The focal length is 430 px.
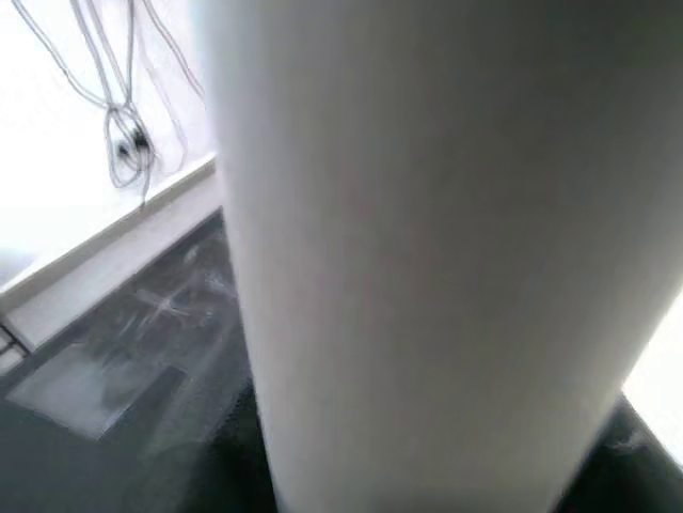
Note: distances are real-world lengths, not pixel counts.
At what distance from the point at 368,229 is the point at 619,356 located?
0.034m

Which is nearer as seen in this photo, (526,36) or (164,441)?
(526,36)

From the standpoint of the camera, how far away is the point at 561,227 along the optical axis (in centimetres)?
3.7

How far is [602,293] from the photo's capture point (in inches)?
1.64

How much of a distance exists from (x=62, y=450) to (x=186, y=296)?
0.101m

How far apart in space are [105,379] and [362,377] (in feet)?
0.701

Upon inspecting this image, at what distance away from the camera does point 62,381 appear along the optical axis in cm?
21.7

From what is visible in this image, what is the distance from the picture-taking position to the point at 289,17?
0.030m

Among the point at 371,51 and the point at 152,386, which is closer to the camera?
the point at 371,51

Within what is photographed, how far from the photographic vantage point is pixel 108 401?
20.6 cm

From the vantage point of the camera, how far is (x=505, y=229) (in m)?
0.038

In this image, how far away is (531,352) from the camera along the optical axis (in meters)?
0.045

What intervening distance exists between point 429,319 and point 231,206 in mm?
24

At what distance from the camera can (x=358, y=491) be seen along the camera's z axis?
0.063 m

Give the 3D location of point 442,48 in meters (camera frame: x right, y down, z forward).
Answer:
(0.007, -0.015, 0.030)

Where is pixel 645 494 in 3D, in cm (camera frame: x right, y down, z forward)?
(4.1, 3.2, 5.9)

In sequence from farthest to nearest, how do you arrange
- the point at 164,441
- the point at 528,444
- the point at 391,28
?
the point at 164,441 > the point at 528,444 > the point at 391,28

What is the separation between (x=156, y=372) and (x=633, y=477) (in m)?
0.211

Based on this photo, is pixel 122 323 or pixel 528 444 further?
pixel 122 323

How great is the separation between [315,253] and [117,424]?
199 millimetres

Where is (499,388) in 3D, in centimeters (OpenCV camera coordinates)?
(1.7, 1.5, 4.8)

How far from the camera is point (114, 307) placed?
0.261 m

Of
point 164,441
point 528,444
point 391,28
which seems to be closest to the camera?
point 391,28
